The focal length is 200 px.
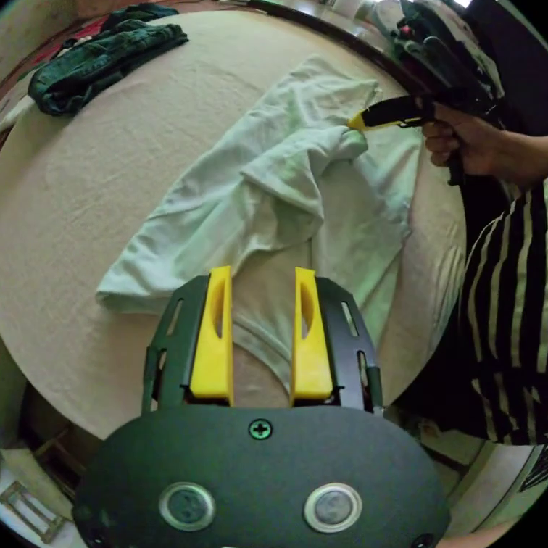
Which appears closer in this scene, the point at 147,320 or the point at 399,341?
the point at 147,320

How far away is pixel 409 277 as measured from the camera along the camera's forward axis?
223 mm

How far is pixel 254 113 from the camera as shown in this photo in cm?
19.5

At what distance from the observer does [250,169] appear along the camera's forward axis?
0.158 meters

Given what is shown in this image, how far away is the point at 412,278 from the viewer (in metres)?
0.225

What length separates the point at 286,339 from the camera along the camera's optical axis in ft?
0.566

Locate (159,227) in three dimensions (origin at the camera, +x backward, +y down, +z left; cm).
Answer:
(-14.6, -3.8, 9.2)

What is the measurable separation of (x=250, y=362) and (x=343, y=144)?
0.235m

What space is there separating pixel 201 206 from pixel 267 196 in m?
0.058

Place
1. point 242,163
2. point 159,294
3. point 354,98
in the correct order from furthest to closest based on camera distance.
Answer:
point 354,98, point 242,163, point 159,294

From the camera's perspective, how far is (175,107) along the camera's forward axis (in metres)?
0.176

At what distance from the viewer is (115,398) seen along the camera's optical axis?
131 millimetres

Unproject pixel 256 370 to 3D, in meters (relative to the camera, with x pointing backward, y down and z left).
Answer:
(-0.166, 0.083, 0.015)

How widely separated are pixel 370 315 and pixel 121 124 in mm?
349

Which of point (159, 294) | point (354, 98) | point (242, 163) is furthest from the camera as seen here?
point (354, 98)

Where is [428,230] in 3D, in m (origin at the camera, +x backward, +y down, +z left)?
(-0.247, -0.062, -0.226)

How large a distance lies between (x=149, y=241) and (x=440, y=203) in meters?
0.415

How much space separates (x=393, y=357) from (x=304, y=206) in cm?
19.5

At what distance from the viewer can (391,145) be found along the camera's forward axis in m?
0.248

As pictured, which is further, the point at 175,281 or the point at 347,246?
the point at 347,246

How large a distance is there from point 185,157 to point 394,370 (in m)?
0.326

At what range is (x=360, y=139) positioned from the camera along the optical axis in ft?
0.613
